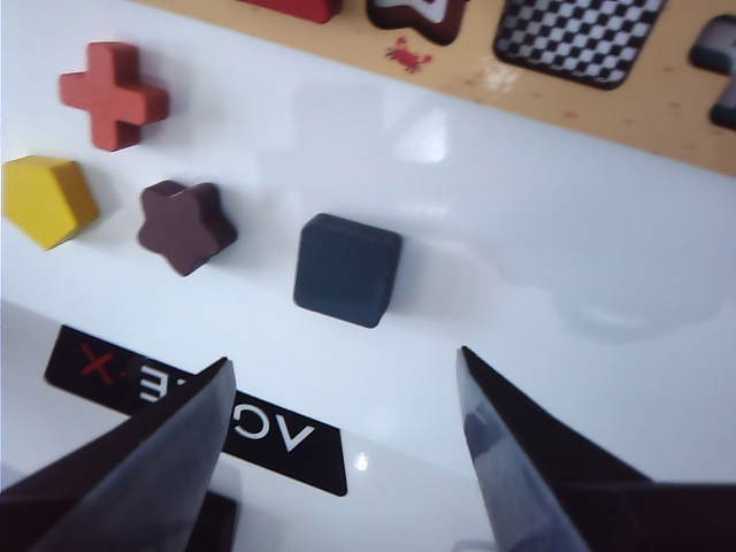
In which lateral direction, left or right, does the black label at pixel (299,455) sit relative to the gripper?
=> left
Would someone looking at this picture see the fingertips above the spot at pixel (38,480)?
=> yes
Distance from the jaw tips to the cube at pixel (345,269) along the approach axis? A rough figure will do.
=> roughly 0.04 m
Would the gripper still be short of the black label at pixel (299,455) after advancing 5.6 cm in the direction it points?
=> yes
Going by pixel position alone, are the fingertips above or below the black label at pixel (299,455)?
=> above
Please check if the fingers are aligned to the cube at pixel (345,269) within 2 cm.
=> yes
